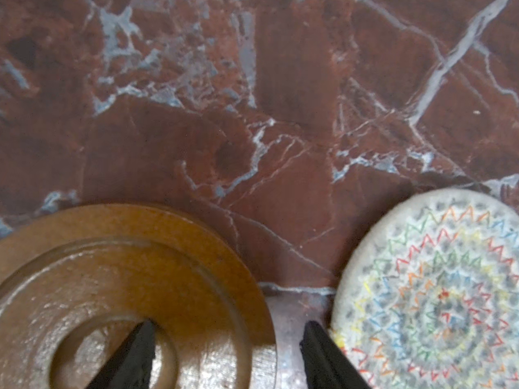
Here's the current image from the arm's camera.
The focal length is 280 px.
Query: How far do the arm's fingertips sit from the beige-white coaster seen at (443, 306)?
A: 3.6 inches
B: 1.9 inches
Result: A
